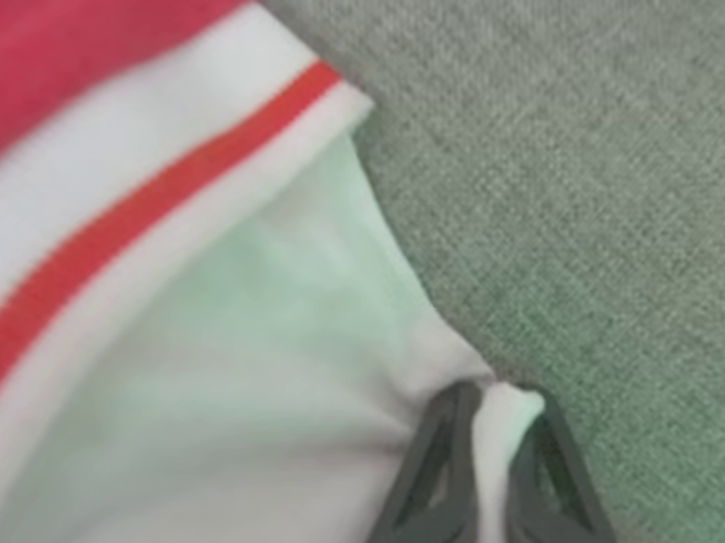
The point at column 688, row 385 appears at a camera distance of 10.2 cm.
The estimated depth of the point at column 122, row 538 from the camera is 9.0 cm.
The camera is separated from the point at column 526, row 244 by 10.6 cm.
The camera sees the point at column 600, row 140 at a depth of 10.8 cm.
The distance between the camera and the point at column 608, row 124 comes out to 10.8 cm.
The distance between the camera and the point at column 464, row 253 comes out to 10.5 cm.
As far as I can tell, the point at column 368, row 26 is 11.1 cm from the camera.
